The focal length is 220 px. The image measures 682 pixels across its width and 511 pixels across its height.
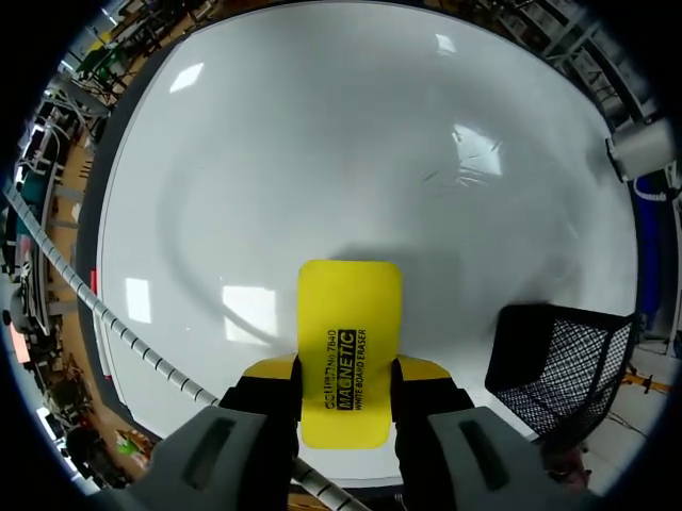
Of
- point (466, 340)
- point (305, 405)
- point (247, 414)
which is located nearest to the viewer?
point (247, 414)

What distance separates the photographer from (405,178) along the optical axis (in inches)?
5.48

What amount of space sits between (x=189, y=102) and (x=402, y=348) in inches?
11.54

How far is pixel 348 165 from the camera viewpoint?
5.49 inches

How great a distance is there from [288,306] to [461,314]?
11.6 cm

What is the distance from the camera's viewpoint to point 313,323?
0.305 ft

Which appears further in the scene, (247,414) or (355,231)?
(355,231)

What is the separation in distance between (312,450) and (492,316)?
17.5 centimetres

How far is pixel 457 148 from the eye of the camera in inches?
5.53

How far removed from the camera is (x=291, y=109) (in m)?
0.141

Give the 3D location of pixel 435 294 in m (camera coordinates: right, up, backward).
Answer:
(0.057, -0.022, -0.136)

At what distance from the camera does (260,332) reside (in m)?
0.135

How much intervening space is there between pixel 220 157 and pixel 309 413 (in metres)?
0.180

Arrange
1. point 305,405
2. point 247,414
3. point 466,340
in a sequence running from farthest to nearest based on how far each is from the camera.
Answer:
point 466,340
point 305,405
point 247,414

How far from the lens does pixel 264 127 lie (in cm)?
14.0

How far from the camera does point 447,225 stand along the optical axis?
0.453ft

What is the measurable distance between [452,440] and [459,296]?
0.110 metres

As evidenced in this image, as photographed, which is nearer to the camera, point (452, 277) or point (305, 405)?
point (305, 405)

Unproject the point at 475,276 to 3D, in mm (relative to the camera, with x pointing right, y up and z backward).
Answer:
(89, -11, -137)

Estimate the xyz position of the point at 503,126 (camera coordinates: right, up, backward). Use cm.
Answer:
(14.5, 12.5, -14.2)

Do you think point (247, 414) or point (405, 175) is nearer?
point (247, 414)

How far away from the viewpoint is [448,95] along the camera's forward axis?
14.3 cm
